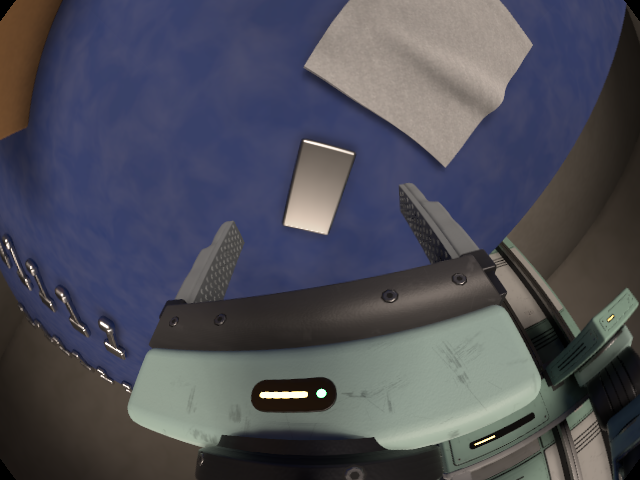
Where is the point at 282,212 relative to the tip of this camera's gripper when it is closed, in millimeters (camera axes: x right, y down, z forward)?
(-35, -11, 77)

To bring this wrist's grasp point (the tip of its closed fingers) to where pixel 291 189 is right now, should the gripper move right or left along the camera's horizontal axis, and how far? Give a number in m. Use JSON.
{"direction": "left", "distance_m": 0.023}

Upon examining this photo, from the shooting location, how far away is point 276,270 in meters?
0.273

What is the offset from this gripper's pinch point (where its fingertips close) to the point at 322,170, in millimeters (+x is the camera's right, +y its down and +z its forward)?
(5, -44, 45)

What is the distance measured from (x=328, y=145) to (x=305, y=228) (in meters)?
0.085

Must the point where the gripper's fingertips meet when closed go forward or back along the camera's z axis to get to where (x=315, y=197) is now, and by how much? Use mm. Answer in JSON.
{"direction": "forward", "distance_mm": 60}

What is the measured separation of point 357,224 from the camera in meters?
0.239

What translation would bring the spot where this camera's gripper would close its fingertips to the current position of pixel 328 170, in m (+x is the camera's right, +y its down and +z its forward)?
(0.010, -0.044, 0.045)

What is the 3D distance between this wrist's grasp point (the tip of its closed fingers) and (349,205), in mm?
82

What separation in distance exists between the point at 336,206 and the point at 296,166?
0.053 metres

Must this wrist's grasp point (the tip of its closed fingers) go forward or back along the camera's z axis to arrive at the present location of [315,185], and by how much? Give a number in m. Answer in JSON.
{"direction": "forward", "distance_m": 0.053}

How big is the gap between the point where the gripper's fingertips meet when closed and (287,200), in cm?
7.1

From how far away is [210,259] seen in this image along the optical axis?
0.389ft

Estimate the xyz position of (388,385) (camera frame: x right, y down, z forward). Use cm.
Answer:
(1.4, 2.9, 3.9)

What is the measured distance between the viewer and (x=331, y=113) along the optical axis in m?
0.175

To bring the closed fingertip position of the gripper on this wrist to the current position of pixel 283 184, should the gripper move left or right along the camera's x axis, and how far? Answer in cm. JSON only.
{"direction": "left", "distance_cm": 3.2}

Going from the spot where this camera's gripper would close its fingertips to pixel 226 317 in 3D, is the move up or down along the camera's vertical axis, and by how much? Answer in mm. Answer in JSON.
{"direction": "down", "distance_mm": 40}

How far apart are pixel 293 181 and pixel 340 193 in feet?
0.144

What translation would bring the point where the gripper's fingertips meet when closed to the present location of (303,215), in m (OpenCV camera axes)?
(-0.013, -0.007, 0.071)

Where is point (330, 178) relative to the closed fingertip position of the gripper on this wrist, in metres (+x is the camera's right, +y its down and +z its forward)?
(0.012, -0.038, 0.050)
